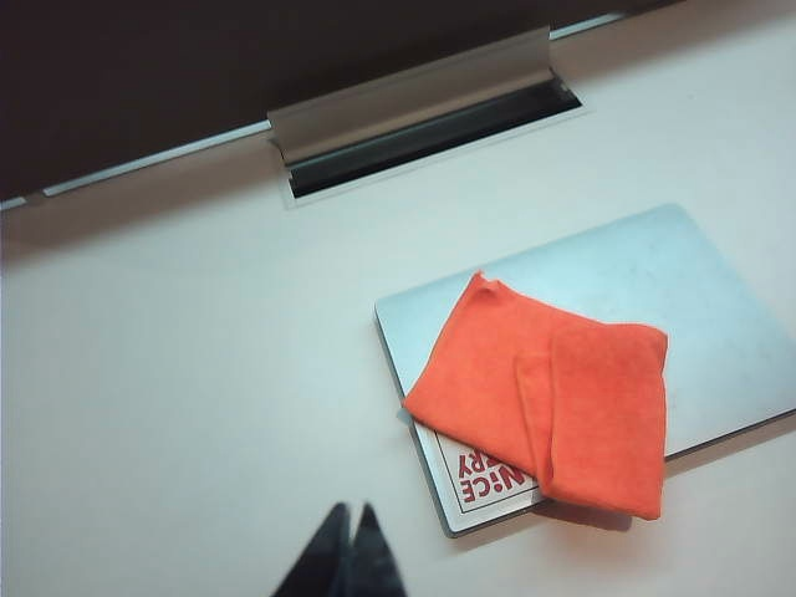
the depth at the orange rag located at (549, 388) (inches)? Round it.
18 inches
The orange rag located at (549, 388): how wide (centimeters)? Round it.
19 centimeters
